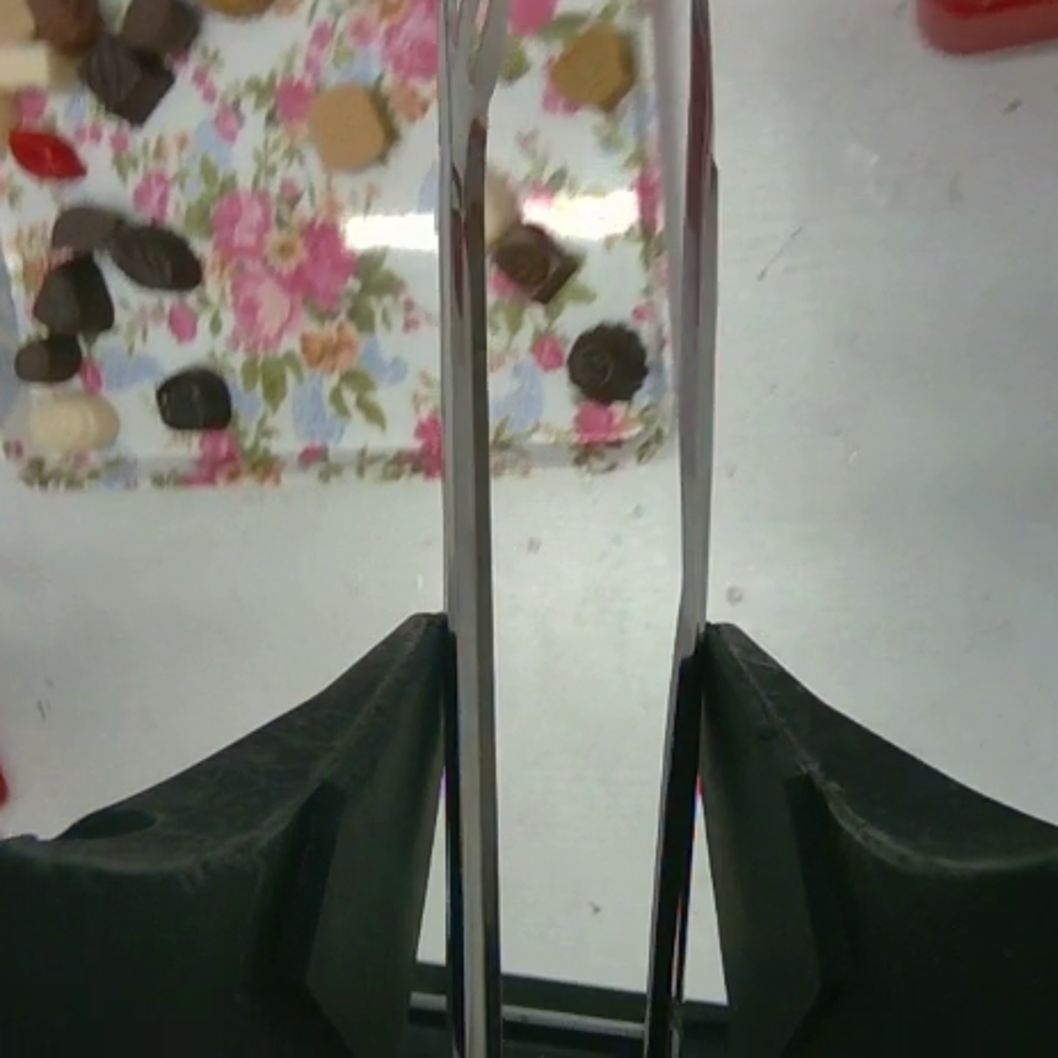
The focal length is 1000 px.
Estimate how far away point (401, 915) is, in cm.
10.1
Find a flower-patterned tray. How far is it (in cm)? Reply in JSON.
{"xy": [309, 314], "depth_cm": 38.2}
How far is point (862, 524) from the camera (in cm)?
34.7
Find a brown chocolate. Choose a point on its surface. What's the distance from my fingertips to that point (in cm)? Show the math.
Where the fingertips would meet: pixel (569, 630), depth ≈ 14.9 cm
Brown chocolate: pixel (606, 362), depth ≈ 34.4 cm
Ahead = object depth - fingertip depth = 34.4 - 14.9 = 19.5 cm
Right of the fingertips ≈ 0.9 cm
Down from the fingertips ≈ -6.9 cm
Distance = √(ahead² + right² + down²) = √(19.5² + 0.9² + (-6.9)²) = 20.7 cm
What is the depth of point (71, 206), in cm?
38.6
